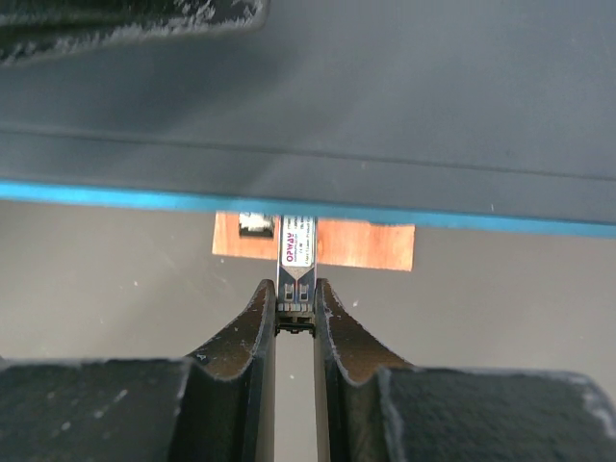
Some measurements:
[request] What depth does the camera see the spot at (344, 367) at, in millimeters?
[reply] Roughly 72 mm.
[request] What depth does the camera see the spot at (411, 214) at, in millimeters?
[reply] Roughly 125 mm.
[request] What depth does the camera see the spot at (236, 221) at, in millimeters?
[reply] Roughly 408 mm.
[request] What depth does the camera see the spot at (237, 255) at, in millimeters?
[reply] Roughly 409 mm.
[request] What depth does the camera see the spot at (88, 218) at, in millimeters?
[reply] Roughly 395 mm.
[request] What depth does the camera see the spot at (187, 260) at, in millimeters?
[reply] Roughly 406 mm.
